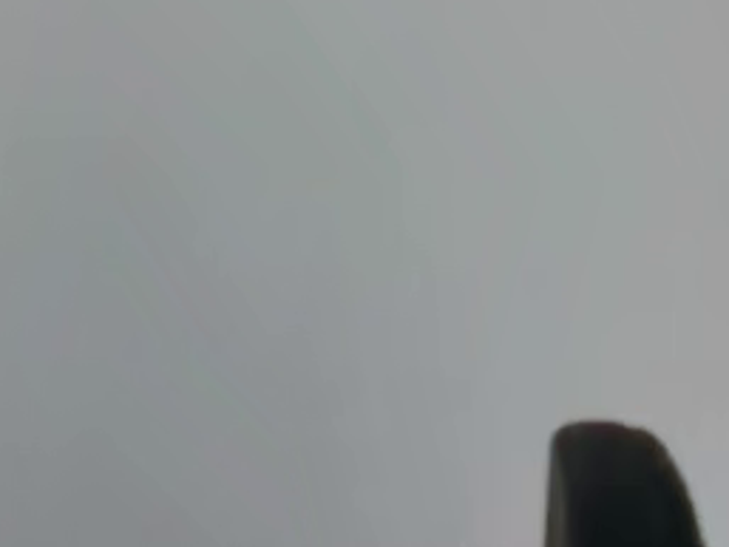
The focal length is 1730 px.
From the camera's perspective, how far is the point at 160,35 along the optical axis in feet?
1.768

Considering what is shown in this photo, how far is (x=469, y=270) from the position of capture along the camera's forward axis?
510mm

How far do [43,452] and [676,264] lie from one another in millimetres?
189

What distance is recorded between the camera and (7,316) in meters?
0.506

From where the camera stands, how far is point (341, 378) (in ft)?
1.635

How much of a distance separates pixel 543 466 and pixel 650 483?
14.77 inches

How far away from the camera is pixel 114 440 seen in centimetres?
49.2

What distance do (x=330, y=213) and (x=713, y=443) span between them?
0.127m

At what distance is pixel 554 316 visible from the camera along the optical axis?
1.655 feet

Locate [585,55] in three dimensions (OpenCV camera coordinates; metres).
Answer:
(0.068, -0.068, 0.535)

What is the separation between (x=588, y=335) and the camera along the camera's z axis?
1.648ft

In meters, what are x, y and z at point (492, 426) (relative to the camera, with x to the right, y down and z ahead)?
(0.036, 0.043, 0.493)

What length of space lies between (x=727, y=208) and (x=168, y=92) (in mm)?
172

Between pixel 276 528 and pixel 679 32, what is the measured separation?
0.197 m

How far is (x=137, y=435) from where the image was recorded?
492 millimetres

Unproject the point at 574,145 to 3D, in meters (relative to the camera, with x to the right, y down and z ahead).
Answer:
(0.063, -0.039, 0.524)

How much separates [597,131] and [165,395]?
0.152 meters

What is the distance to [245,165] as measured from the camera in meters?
0.522
